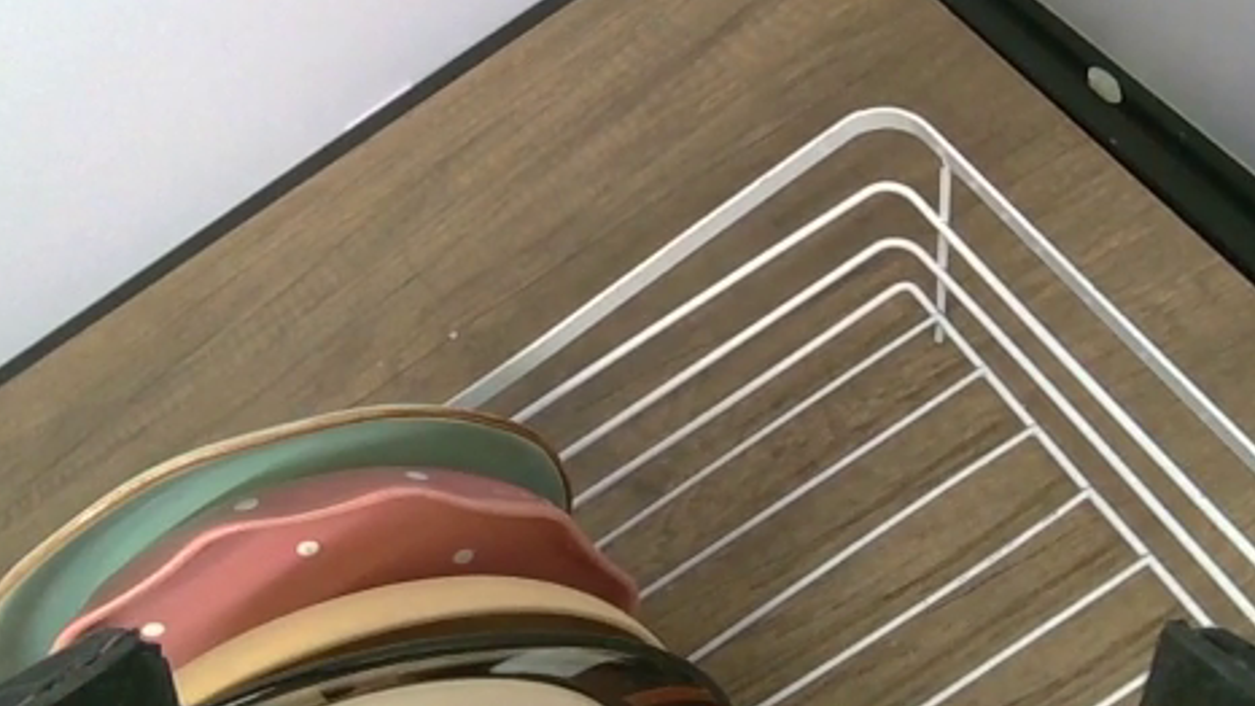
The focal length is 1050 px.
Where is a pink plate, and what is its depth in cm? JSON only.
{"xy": [308, 542], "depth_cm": 28.0}
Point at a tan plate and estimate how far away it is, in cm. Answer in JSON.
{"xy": [343, 623], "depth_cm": 25.8}
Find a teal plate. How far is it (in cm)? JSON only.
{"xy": [44, 591], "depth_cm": 29.0}
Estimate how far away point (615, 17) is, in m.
0.610
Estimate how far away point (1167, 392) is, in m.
0.400
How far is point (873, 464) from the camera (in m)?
0.428
